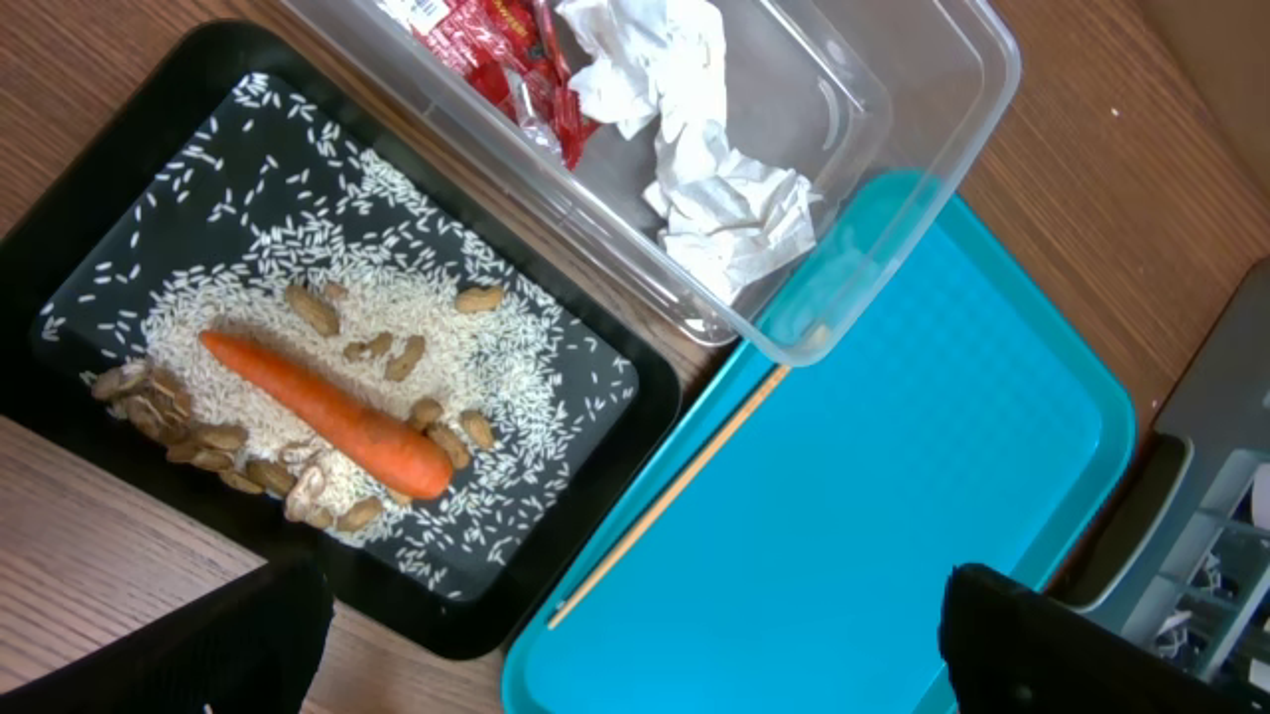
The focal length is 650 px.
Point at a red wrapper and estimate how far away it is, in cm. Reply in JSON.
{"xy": [497, 48], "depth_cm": 30.4}
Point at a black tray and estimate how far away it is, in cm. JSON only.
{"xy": [120, 199], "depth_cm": 28.2}
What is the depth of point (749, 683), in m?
0.416
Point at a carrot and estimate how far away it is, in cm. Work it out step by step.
Location: (326, 413)
Endpoints: (227, 333), (445, 488)
Size in pixels = sqrt((445 - 227)^2 + (488 - 333)^2) = 267 px
Physical size ≈ 12.4 cm
Distance from the camera = focal length * physical size / size in pixels = 650 * 12.4 / 267 = 30.2 cm
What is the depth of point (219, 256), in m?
0.299
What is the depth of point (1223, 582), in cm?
41.6
